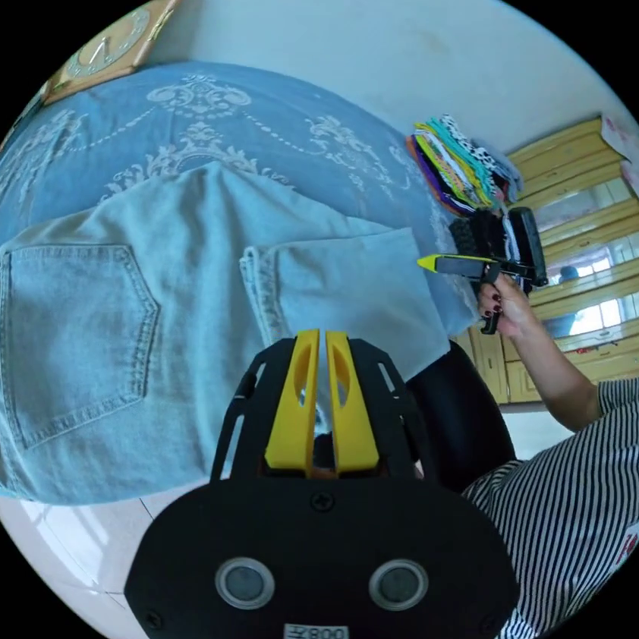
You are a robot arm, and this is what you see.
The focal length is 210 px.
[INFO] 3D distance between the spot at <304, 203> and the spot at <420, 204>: 688 mm
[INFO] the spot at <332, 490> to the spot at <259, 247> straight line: 299 mm
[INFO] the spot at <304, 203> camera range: 421 mm
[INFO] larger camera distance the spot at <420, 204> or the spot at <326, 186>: The spot at <420, 204>
